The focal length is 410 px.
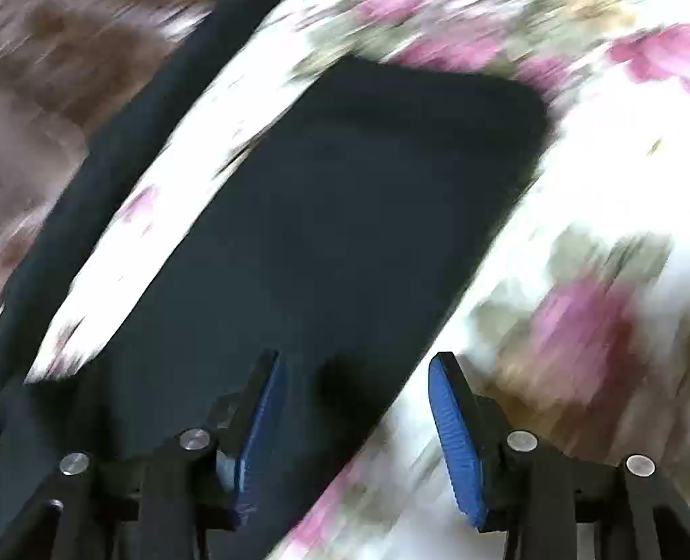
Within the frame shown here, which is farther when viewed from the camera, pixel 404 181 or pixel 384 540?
pixel 404 181

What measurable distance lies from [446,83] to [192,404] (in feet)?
0.721

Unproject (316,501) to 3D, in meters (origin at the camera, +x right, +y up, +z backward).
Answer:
(-0.012, -0.089, -0.148)

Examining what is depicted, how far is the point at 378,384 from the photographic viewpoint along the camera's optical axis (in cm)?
15.6

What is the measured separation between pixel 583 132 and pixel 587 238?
0.053 m

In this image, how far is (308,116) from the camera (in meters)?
0.243

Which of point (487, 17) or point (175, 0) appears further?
point (175, 0)

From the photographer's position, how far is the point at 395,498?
13.4 cm

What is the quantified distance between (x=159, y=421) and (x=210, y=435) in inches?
6.12

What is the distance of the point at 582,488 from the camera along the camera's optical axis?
2.54 inches

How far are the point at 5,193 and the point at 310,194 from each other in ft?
1.805

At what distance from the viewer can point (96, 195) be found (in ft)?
1.109

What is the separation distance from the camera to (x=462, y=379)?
0.103 meters

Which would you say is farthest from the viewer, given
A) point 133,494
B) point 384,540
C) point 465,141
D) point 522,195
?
point 465,141

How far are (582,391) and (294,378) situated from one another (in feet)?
0.381

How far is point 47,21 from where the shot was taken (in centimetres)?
30.2

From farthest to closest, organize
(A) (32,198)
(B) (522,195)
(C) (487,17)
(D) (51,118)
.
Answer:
(A) (32,198) → (D) (51,118) → (C) (487,17) → (B) (522,195)

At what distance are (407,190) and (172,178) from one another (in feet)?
0.705

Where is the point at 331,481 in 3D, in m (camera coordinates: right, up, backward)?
(-0.006, -0.080, -0.149)

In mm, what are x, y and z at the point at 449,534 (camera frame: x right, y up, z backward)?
(35, -87, -118)

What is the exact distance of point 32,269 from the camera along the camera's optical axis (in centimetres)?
34.7

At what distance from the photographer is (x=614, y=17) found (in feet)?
0.519

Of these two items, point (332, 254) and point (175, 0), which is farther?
point (175, 0)
